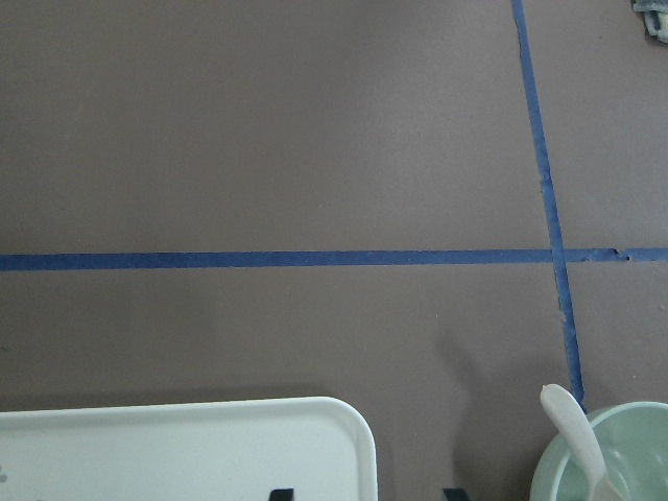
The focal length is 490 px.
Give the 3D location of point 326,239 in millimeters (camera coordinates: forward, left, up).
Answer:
(325, 6, 9)

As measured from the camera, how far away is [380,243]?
0.331 meters

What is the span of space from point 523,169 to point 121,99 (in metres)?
0.287

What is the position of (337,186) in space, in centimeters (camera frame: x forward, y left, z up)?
(33.4, -0.2, 4.6)

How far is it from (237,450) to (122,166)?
19.0 cm

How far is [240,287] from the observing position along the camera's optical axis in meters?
0.308

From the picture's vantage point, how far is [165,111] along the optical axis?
32.3 centimetres

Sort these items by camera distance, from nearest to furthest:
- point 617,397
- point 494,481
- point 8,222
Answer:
point 8,222 → point 494,481 → point 617,397

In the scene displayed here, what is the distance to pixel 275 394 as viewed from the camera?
0.298m

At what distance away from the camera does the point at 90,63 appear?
32.0cm

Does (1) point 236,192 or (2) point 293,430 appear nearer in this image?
(2) point 293,430

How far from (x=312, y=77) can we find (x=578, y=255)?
233 millimetres

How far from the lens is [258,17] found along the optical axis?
350mm

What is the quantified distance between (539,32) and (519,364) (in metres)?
0.265

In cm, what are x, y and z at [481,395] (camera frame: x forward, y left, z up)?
(32.2, -9.7, -9.4)

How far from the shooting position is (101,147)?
1.017 ft

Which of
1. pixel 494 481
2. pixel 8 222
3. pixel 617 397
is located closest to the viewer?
pixel 8 222

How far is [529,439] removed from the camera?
0.321 metres

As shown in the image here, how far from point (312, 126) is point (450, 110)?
4.17 inches

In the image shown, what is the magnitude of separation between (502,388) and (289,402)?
0.471ft

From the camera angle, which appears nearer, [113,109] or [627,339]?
[113,109]

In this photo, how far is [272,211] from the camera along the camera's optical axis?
0.322 m

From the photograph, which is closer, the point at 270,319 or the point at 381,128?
the point at 270,319
